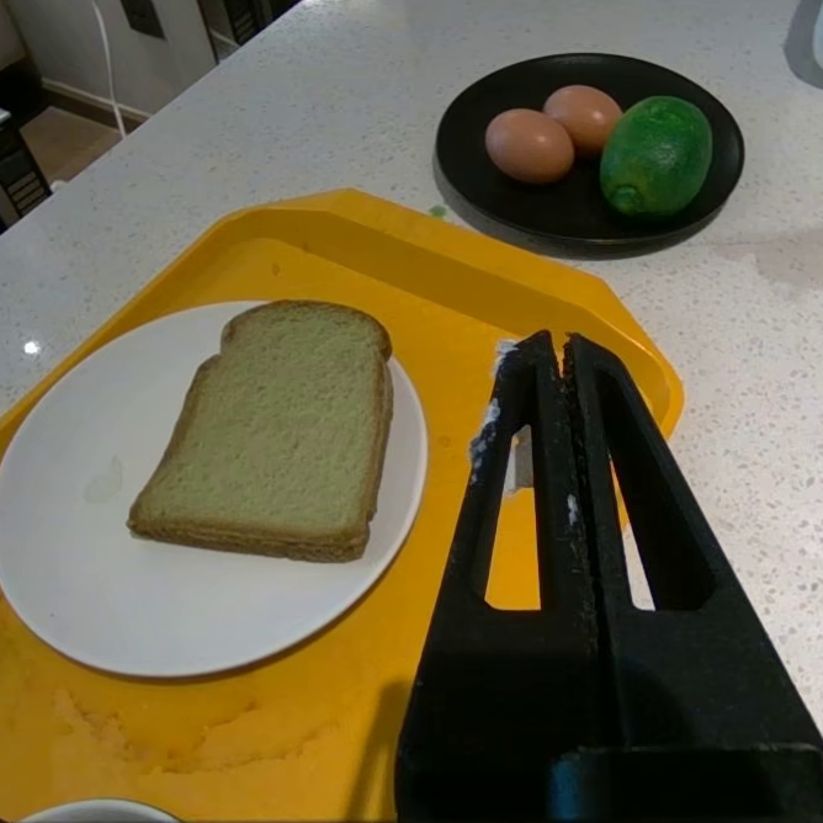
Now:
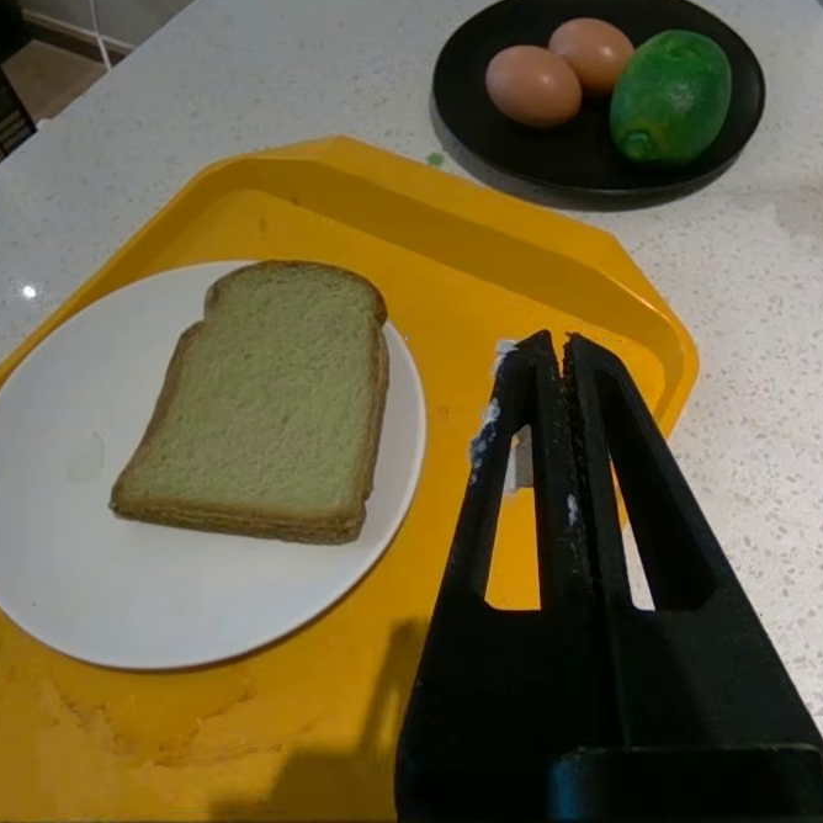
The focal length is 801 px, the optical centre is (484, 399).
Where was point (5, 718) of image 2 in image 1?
[20, 726]
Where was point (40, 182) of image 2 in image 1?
[66, 230]
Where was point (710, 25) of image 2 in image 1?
[692, 92]
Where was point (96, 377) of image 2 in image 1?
[117, 407]
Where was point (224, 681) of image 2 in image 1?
[232, 692]
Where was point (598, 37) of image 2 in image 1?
[589, 103]
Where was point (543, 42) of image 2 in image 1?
[539, 106]
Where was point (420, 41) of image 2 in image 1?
[424, 105]
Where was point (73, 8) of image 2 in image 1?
[91, 77]
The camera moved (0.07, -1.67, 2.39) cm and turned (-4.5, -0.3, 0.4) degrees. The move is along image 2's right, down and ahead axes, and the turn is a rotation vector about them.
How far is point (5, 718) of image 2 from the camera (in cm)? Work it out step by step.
Match in image 1: (20, 726)
Lens distortion: small
With the camera's turn undone = (20, 726) rotated by (4.5, 0.3, -0.4) degrees = (41, 657)
Parallax in y = 657 - 718 = -61 px
Pixels from centre = 657 - 399 = 258 px
Depth = (focal length * move down - pixels from centre * move ahead) / parallax = (801 * (-1.67) - 258 * 2.39) / (-61) = (-1337.67 - 616.62) / (-61) = -1954.29 / (-61) = 32.0 cm
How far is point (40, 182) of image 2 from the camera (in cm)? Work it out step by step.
Match in image 1: (66, 230)
Lens distortion: small
With the camera's turn undone = (66, 230) rotated by (4.5, 0.3, -0.4) degrees = (62, 167)
Parallax in x = 62 - 40 = 22 px
Pixels from centre = 62 - 484 = -422 px
Depth = (focal length * move right - pixels from centre * move ahead) / parallax = (801 * 0.07 - (-422) * 2.39) / 22 = (56.07 - (-1008.58)) / 22 = 1064.65 / 22 = 48.4 cm
